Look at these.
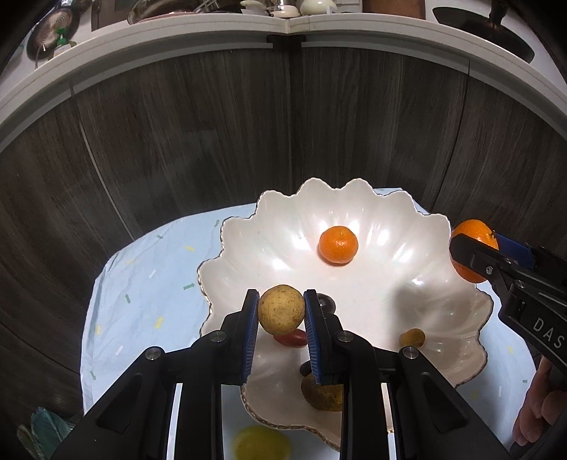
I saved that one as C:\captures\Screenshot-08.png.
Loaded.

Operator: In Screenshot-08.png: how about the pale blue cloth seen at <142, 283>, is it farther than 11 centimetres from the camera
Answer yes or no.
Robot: yes
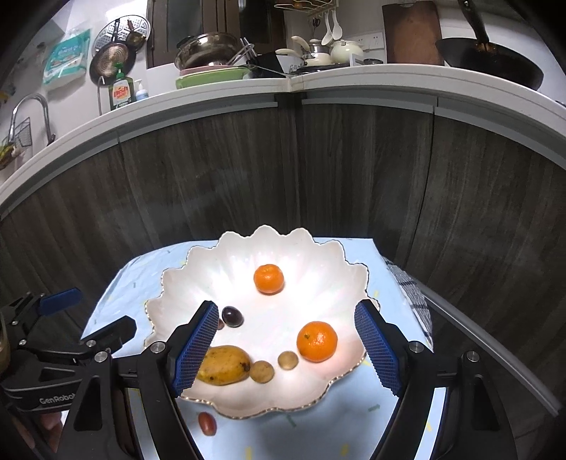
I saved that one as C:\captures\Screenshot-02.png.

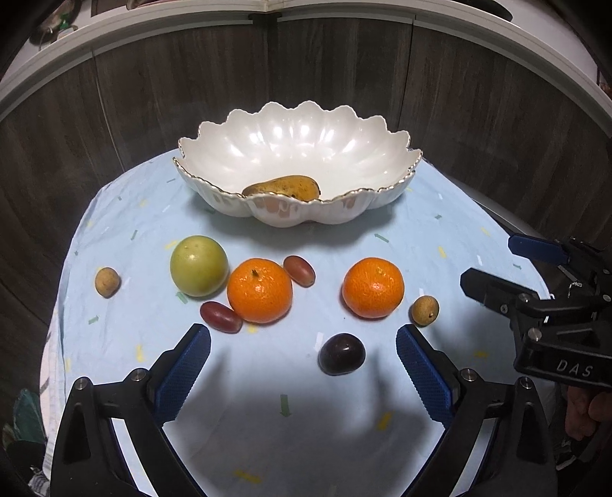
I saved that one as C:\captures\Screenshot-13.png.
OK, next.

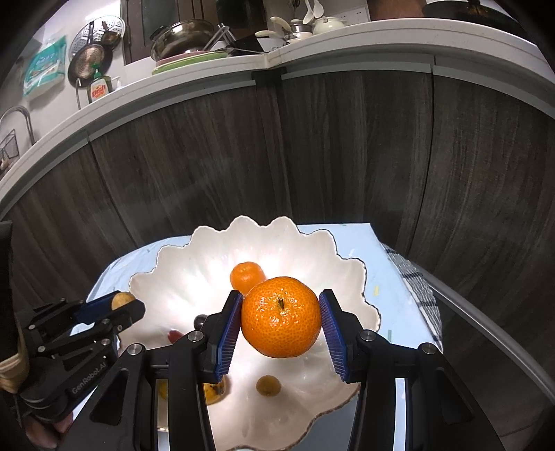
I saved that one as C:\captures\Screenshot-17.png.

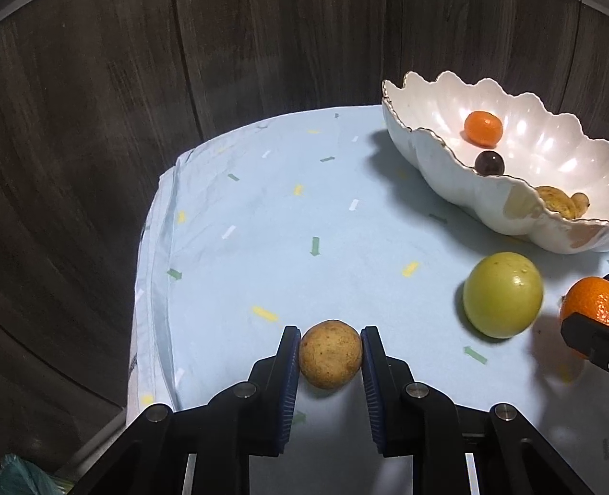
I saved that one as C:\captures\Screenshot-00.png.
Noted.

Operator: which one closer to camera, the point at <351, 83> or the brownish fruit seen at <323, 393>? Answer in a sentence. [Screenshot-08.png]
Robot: The nearer one is the brownish fruit seen at <323, 393>.
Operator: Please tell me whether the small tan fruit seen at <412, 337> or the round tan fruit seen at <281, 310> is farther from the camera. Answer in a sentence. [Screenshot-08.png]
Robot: I'd go with the small tan fruit.
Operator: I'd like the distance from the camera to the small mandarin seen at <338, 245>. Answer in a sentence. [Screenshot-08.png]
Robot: It's roughly 23.3 centimetres from the lens.
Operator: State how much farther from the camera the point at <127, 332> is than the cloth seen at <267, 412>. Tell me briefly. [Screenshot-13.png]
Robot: by 2.5 centimetres
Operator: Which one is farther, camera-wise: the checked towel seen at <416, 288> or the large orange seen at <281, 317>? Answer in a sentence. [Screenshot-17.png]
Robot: The checked towel, it's more distant.
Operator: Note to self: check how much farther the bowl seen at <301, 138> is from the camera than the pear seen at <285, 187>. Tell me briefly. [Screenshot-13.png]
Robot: By about 14.1 centimetres.
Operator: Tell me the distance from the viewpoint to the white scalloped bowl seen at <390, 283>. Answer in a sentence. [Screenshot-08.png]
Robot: That's 22.7 centimetres.
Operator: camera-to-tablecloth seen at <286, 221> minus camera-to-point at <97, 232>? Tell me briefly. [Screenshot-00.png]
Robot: About -9.9 centimetres.
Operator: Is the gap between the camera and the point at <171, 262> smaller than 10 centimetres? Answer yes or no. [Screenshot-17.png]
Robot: no
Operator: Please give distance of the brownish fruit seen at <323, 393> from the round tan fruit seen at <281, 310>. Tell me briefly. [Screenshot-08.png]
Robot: Roughly 8.1 centimetres.
